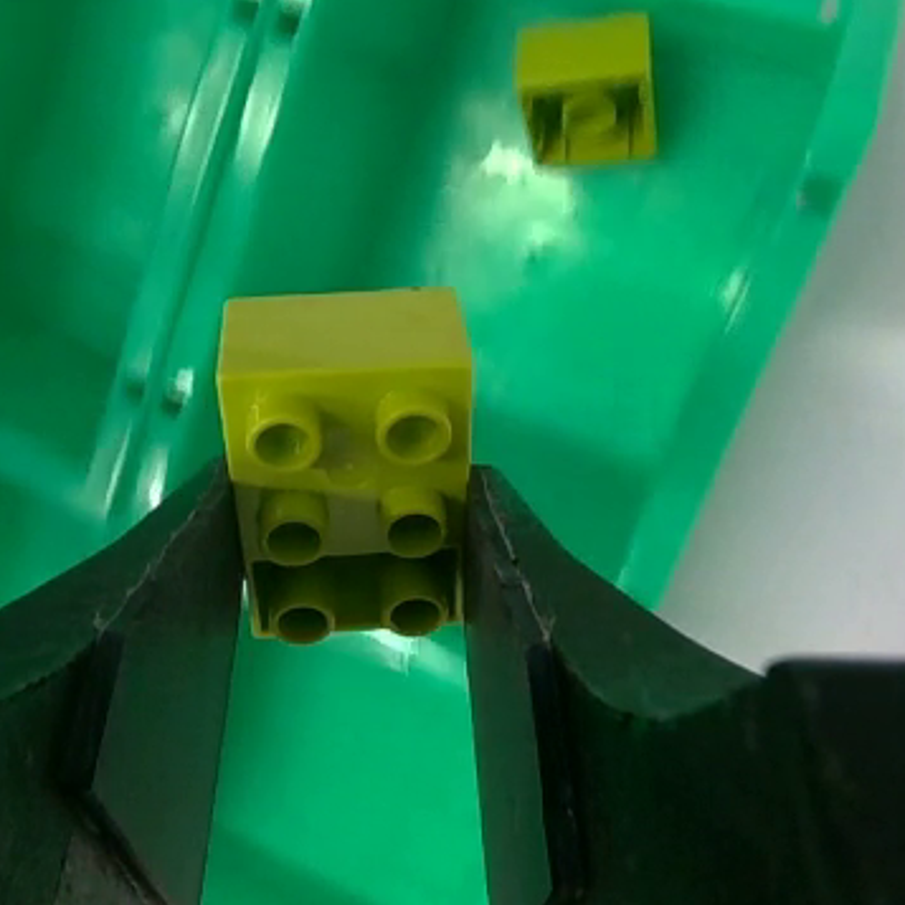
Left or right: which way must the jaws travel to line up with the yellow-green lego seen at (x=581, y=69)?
right
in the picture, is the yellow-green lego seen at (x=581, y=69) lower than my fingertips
no
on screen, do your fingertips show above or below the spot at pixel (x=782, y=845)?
above
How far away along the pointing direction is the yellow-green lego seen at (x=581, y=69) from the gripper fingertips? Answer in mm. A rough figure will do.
121mm
